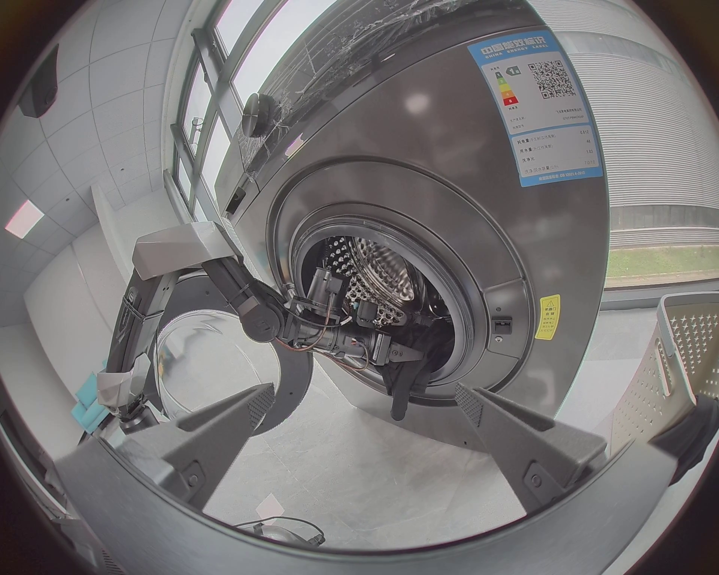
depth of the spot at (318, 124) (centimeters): 15.7
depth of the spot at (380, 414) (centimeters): 54.9
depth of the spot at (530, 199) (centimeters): 10.6
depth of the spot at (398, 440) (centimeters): 49.8
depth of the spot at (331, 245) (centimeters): 35.9
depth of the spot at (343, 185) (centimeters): 19.7
